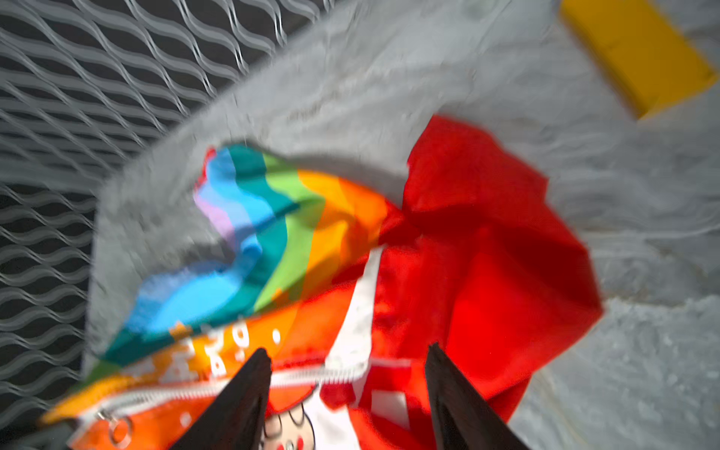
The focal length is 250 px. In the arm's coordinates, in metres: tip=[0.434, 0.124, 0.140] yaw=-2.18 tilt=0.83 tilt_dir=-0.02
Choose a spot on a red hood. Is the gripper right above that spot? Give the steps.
Red hood: pixel (486, 241)
Where the gripper would land: (398, 329)
Gap right in the picture ~ 0.049 m
Gap up in the picture ~ 0.047 m
Picture right, in the arm's axes = (cos(yaw), sin(yaw)) = (cos(-2.18), sin(-2.18)) = (-0.572, -0.820)
Picture up, in the arm's axes = (-sin(yaw), cos(yaw)) = (0.820, -0.572)
Move = gap right * picture right + gap up * picture up = 0.049 * (-0.572, -0.820) + 0.047 * (0.820, -0.572) = (0.011, -0.067) m
Goal = tip + move = (0.434, 0.124) + (0.011, -0.067) = (0.445, 0.057) m
Length of the move = sqrt(0.011**2 + (-0.067)**2) = 0.068 m
Lined up (within 0.02 m)? 0.068 >= 0.02, so no
